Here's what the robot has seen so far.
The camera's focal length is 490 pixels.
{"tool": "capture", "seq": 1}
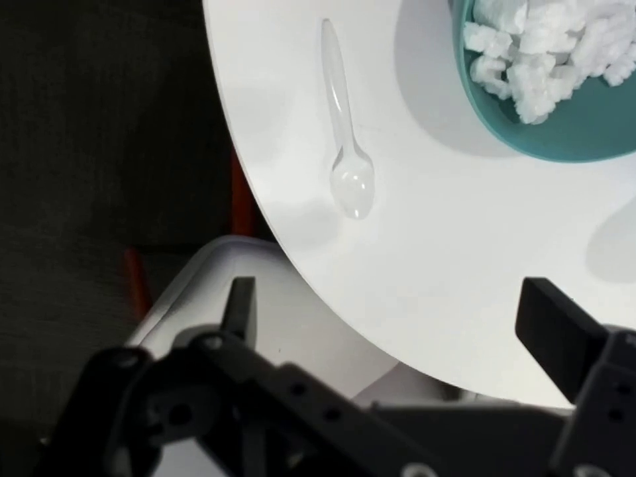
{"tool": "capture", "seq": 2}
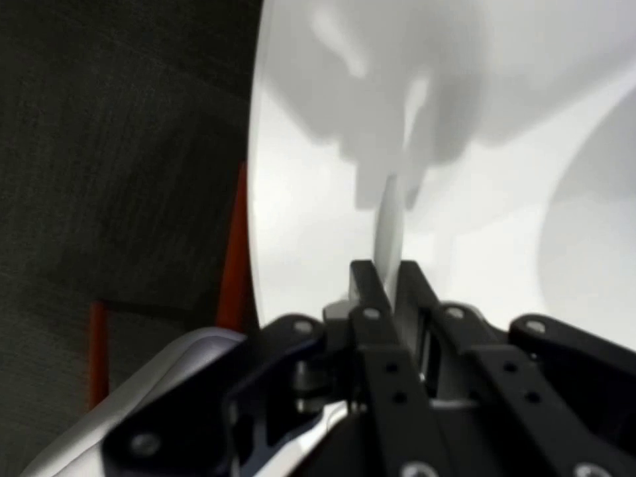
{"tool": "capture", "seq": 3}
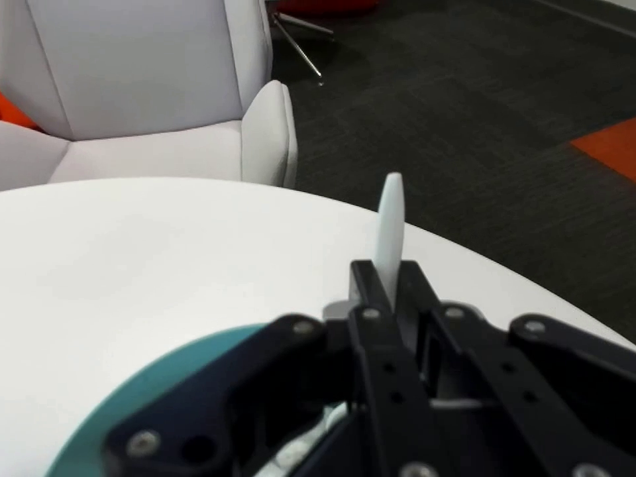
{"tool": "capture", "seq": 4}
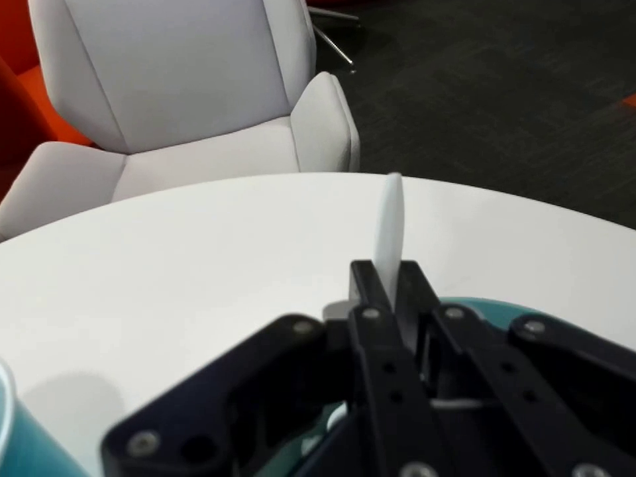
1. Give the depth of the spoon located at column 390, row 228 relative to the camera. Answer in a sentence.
The picture puts the spoon located at column 390, row 228 at a depth of 7.0 inches.
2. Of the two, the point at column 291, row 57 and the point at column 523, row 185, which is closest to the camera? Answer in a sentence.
Between the point at column 291, row 57 and the point at column 523, row 185, the one that comes first in depth is the point at column 291, row 57.
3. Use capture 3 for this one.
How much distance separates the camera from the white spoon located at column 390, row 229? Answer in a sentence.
By my estimate, the white spoon located at column 390, row 229 is 7.0 inches from the camera.
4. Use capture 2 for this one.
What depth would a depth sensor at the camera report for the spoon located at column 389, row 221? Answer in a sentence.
The spoon located at column 389, row 221 appears at a camera distance of 7.7 inches.
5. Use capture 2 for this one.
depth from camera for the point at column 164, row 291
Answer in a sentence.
The depth of the point at column 164, row 291 is 41.8 inches.
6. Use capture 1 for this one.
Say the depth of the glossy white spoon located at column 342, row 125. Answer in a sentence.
The glossy white spoon located at column 342, row 125 appears at a camera distance of 13.6 inches.
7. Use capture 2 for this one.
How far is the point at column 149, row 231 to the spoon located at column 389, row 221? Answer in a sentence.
The distance separating the point at column 149, row 231 and the spoon located at column 389, row 221 is roughly 34.6 inches.
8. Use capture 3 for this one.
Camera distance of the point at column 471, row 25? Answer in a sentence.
The range from the camera to the point at column 471, row 25 is 93.4 inches.
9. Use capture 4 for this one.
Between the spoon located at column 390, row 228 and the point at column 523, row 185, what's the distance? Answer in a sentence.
The spoon located at column 390, row 228 and the point at column 523, row 185 sit about 51.7 inches from each other.
